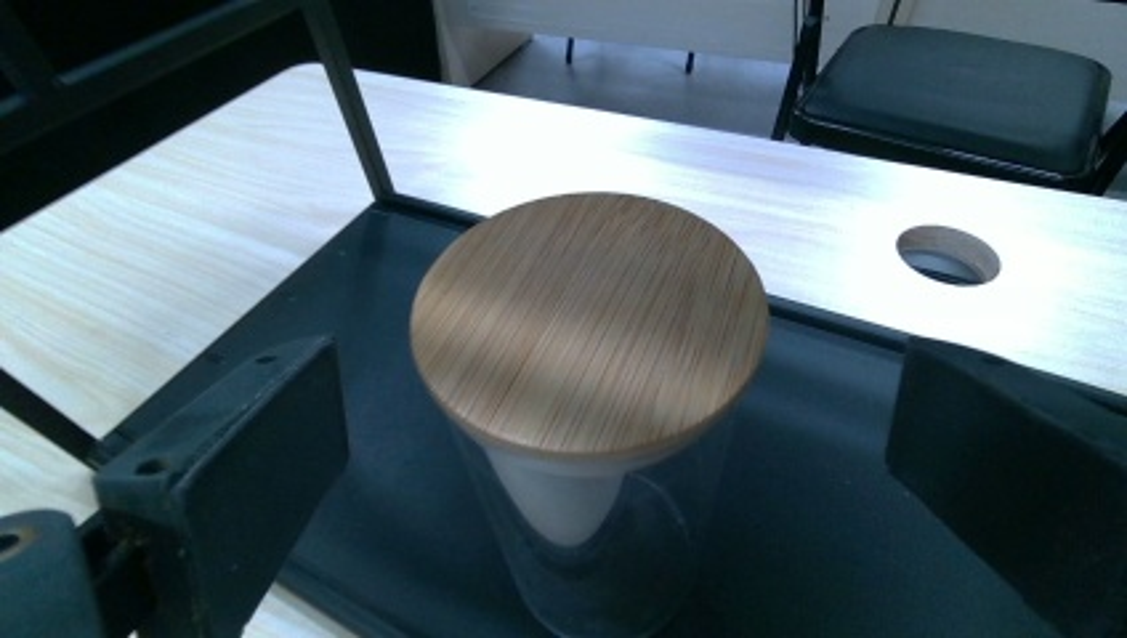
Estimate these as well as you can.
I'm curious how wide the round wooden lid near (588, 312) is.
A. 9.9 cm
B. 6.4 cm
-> B.
